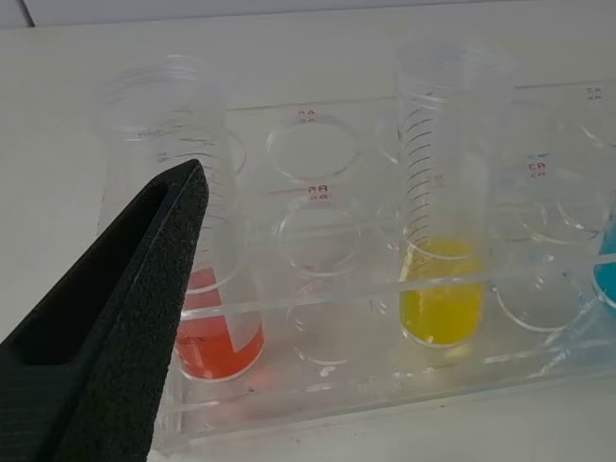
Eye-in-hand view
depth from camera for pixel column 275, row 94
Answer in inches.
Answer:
I'd say 13.3in.
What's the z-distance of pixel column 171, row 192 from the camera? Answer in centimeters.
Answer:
Maybe 11.1cm.
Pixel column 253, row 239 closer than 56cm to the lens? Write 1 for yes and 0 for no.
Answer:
1
